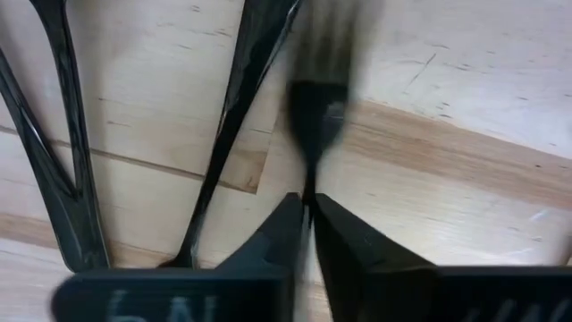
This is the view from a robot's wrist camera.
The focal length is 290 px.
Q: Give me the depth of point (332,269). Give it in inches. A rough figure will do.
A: The camera is 3 inches from point (332,269).
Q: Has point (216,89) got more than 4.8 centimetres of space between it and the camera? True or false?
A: true
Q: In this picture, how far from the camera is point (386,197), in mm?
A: The camera is 102 millimetres from point (386,197).
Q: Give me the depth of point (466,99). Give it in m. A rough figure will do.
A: Estimated at 0.09 metres.
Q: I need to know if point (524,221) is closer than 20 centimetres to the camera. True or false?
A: true
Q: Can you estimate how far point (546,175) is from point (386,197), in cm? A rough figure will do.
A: Around 6 centimetres, point to point.
